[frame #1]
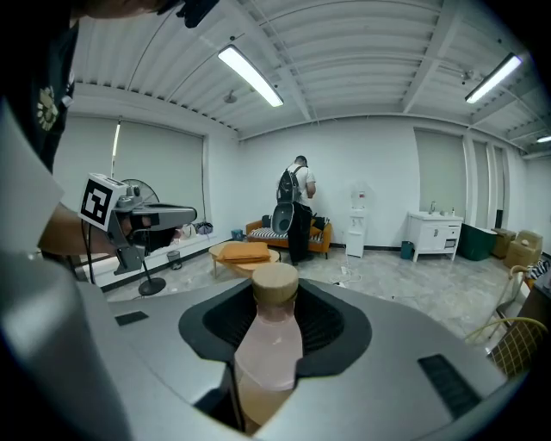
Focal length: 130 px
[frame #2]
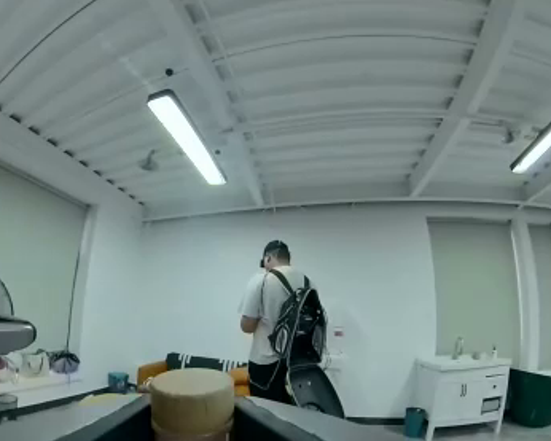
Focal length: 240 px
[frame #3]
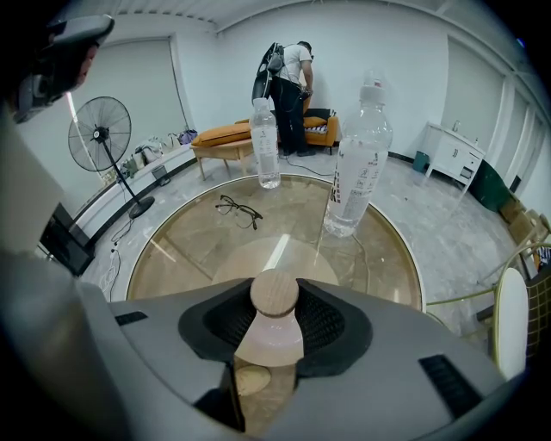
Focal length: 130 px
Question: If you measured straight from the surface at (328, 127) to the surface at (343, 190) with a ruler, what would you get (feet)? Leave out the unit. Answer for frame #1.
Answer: 4.4

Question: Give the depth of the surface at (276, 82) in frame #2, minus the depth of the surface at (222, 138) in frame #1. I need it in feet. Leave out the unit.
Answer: -2.9

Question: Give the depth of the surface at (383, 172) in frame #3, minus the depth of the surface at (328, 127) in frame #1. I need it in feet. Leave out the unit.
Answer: -3.2

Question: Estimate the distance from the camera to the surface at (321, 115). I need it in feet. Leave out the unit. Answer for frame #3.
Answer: 6.1

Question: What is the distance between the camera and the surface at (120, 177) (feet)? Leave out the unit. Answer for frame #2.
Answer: 9.2

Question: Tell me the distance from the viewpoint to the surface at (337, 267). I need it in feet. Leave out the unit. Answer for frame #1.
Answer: 6.2

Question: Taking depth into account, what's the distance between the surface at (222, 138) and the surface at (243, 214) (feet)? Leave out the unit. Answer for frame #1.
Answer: 6.7

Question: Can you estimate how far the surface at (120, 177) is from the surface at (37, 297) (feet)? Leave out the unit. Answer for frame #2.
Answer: 6.1

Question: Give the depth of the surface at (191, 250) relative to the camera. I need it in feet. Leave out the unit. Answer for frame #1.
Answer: 7.8

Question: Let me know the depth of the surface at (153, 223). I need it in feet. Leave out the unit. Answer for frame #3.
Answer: 3.5

